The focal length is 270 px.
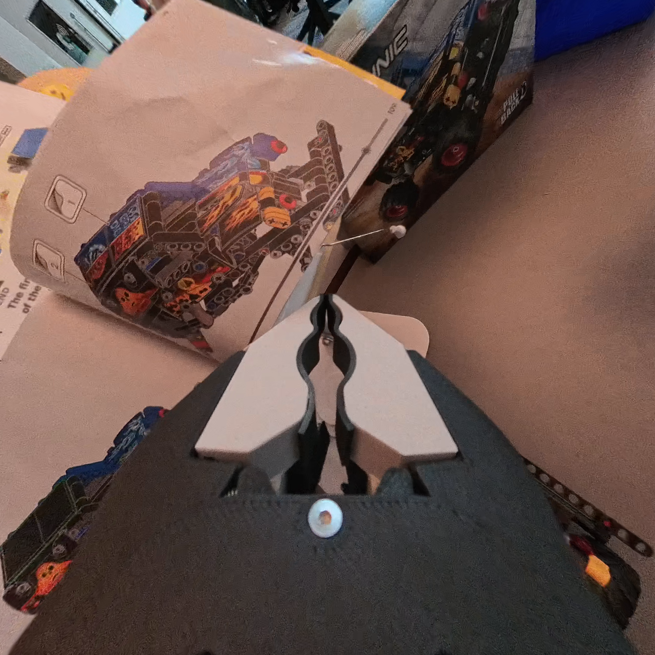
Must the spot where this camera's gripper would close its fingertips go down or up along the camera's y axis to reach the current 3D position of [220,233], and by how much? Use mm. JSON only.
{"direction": "up", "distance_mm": 25}

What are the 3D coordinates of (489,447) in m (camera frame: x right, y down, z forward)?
(0.038, 0.028, 0.065)

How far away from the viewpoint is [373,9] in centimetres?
21.7

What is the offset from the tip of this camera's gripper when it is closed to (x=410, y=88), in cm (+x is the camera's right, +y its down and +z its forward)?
(7.4, -19.8, 9.4)

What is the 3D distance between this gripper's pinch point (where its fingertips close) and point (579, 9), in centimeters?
43.7

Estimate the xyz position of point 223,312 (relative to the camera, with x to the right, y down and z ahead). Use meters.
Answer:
(-0.046, -0.007, 0.122)

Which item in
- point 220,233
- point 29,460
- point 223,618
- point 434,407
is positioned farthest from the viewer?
point 29,460

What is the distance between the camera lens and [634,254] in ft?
0.750

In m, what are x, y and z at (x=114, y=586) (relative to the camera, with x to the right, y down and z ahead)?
(-0.032, 0.039, 0.042)

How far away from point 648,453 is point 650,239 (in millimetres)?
169

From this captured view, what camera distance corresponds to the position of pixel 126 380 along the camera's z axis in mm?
148

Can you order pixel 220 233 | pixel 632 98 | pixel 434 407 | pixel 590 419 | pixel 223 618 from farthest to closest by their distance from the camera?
1. pixel 632 98
2. pixel 590 419
3. pixel 220 233
4. pixel 434 407
5. pixel 223 618

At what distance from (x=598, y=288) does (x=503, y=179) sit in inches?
6.29

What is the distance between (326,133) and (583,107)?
0.354 m

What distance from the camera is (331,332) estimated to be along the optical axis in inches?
4.96

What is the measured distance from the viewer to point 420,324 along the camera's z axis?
30.7 cm

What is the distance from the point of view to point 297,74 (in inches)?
4.83

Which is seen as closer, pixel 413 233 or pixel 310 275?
pixel 310 275

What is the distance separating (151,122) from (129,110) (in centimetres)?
1.2

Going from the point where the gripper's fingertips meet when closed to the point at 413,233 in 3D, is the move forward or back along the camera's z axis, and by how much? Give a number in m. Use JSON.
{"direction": "forward", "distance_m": 0.205}

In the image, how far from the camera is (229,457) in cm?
6.3

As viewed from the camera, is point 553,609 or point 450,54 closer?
point 553,609

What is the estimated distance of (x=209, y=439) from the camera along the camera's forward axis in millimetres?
67

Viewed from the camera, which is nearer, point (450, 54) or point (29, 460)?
point (29, 460)

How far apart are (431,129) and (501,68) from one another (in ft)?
0.293

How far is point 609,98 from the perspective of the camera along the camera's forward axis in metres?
0.280

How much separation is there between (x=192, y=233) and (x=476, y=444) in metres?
0.129
